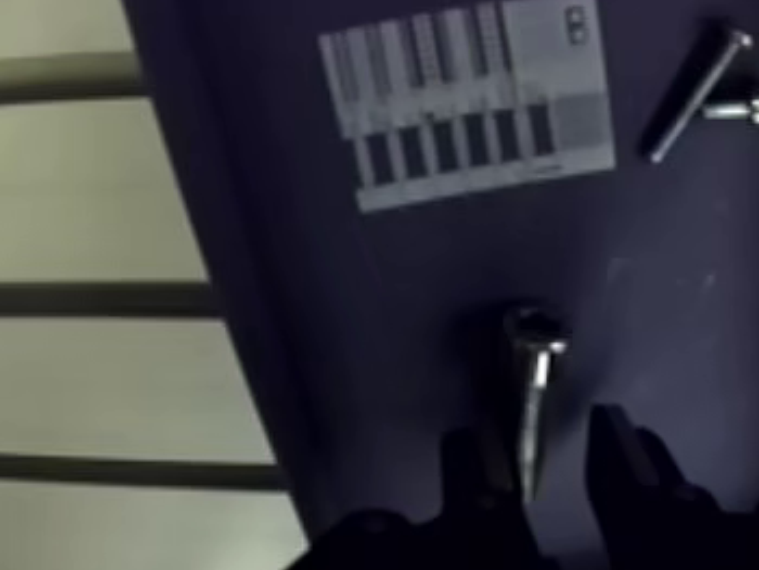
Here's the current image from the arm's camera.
**Question:** What depth does the camera see the white label at?
**Answer:** 0.15 m

**Question:** What is the length of the white label at its widest or tallest, whichever is longer?
**Answer:** 0.05 m

**Question:** Which would the camera see as farther away: the long dark screw or the tray?
**Answer:** the tray

**Question:** What's the depth to the small silver bolt?
**Answer:** 0.14 m

